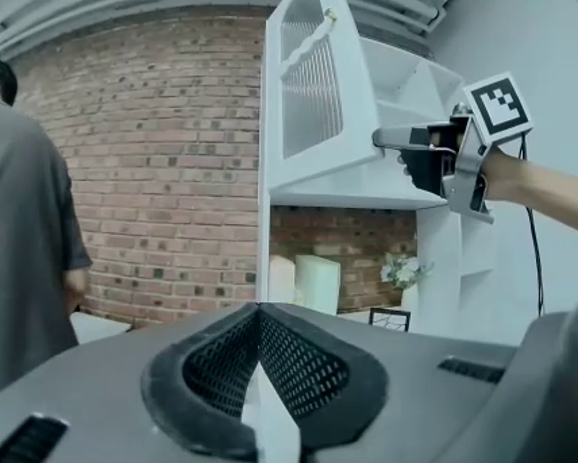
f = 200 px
The spot at pixel (343, 220) from the spot at pixel (133, 70), distance, in centimetres?
Somewhere around 129.2 centimeters.
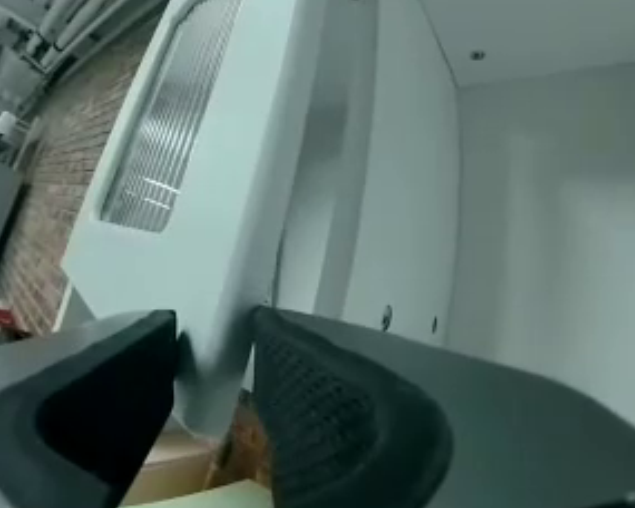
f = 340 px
The spot at pixel (103, 116) from the spot at pixel (395, 161), distance, in centimetres?
Somewhere around 149.4 centimeters.
